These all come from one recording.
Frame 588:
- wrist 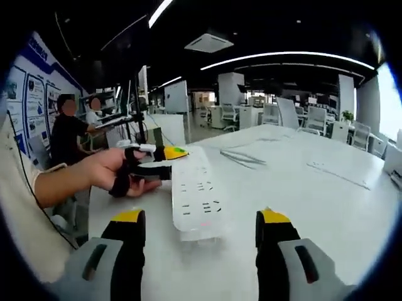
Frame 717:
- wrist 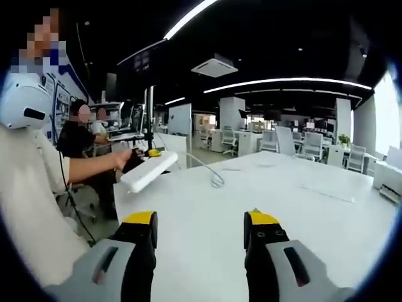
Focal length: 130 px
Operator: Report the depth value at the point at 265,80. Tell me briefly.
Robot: The depth is 11.5 ft.
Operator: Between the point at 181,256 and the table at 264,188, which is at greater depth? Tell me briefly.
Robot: My answer is the table at 264,188.
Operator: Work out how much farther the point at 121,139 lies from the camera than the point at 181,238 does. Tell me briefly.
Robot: 1.8 ft, approximately.
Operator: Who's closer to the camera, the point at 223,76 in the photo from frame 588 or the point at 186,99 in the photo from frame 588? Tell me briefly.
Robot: The point at 186,99 in the photo from frame 588 is closer to the camera.
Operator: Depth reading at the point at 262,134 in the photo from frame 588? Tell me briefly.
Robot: Somewhere near 2.2 ft.
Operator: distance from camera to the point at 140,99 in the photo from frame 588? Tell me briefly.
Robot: 9.3 ft, roughly.
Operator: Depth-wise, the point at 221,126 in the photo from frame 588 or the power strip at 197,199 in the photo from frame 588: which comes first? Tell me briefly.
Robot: The power strip at 197,199 in the photo from frame 588.
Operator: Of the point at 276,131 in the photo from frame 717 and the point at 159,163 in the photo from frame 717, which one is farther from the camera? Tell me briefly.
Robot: It's the point at 276,131 in the photo from frame 717.
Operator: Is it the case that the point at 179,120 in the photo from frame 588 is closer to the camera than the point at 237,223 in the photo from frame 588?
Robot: No.
